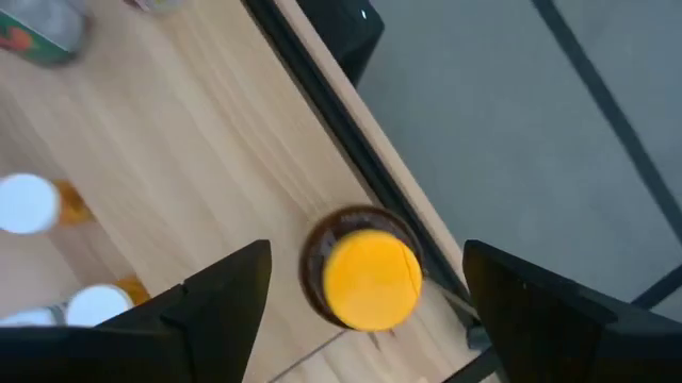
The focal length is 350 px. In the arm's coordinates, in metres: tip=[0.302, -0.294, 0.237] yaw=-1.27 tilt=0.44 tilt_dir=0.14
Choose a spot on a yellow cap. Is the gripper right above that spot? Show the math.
Yellow cap: at (373, 271)
Spot straight below the gripper: (352, 241)
Offset right in the image: about 0.010 m
Offset up in the image: about -0.015 m
Image right, in the arm's axes = (cos(yaw), sin(yaw)) = (cos(-1.27), sin(-1.27)) = (0.296, -0.955)
Image up, in the arm's axes = (-sin(yaw), cos(yaw)) = (0.955, 0.296)
Move = offset right * image right + offset up * image up = 0.010 * (0.296, -0.955) + (-0.015) * (0.955, 0.296) = (-0.011, -0.014) m
New position = tip + move = (0.302, -0.294) + (-0.011, -0.014) = (0.291, -0.308) m
Distance to move = sqrt((-0.011)^2 + (-0.014)^2) = 0.018 m
Lined up (within 0.02 m)? 0.018 < 0.02, so yes
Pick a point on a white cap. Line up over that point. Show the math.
White cap: at (29, 195)
Spot straight below the gripper: (352, 241)
Offset right in the image: about -0.234 m
Offset up in the image: about 0.028 m
Image right, in the arm's axes = (cos(yaw), sin(yaw)) = (cos(-1.27), sin(-1.27)) = (0.296, -0.955)
Image up, in the arm's axes = (-sin(yaw), cos(yaw)) = (0.955, 0.296)
Move = offset right * image right + offset up * image up = -0.234 * (0.296, -0.955) + 0.028 * (0.955, 0.296) = (-0.043, 0.232) m
New position = tip + move = (0.302, -0.294) + (-0.043, 0.232) = (0.259, -0.062) m
Distance to move = sqrt((-0.043)^2 + 0.232^2) = 0.236 m
Lined up to begin with (within 0.02 m)? 0.236 >= 0.02, so no
